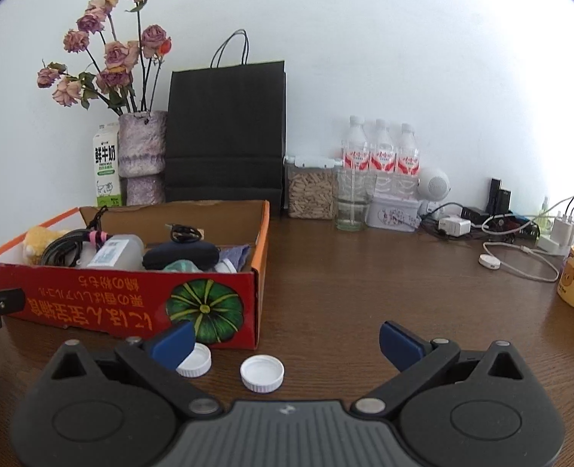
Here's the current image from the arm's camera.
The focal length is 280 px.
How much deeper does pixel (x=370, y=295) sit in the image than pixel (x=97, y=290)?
11.6 cm.
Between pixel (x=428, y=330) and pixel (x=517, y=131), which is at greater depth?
Pixel (x=517, y=131).
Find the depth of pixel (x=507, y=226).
58.9 cm.
